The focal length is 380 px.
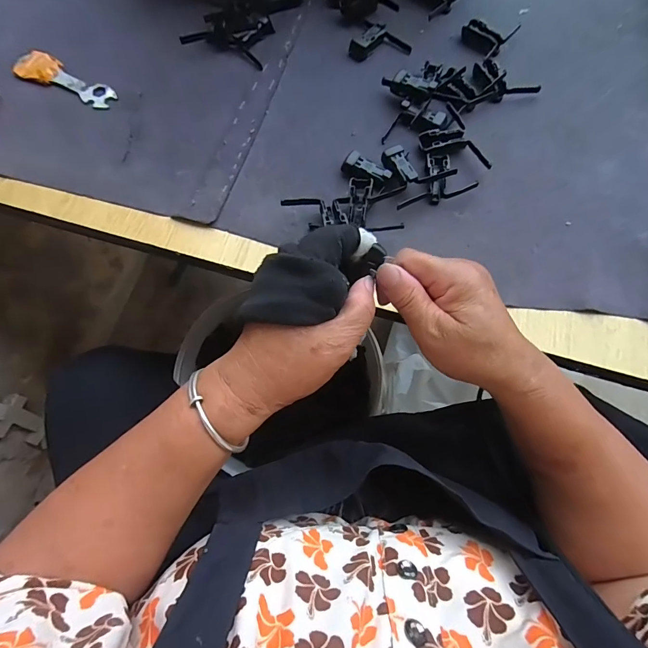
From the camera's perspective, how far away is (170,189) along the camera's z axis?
361 millimetres

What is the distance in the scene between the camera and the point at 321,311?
0.215m

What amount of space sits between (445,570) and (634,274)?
0.295m

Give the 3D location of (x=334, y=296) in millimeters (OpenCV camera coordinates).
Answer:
(6, -16, 220)

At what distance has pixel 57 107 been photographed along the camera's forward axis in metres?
0.391

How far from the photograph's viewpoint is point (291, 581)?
0.204 meters

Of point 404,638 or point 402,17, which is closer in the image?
point 404,638

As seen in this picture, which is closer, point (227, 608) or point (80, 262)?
point (227, 608)

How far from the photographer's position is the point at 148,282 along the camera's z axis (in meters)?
0.845

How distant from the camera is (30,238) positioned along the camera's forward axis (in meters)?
0.579

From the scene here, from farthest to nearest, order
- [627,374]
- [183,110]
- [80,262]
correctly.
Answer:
1. [80,262]
2. [183,110]
3. [627,374]

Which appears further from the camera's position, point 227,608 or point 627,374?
point 627,374

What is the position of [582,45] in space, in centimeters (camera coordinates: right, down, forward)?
(29.8, -32.1, 43.3)

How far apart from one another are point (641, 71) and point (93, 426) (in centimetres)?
73.7

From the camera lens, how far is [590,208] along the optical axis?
0.351 meters

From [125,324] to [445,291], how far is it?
0.771 m

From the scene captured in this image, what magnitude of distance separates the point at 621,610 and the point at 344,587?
181 millimetres

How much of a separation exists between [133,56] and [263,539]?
0.497m

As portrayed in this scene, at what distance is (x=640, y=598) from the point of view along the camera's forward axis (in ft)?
0.772

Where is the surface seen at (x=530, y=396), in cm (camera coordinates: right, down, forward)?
(13.0, 4.6, 23.7)

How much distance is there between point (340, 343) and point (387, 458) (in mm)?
94

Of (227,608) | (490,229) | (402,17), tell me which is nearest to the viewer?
(227,608)

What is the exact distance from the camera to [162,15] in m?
0.439
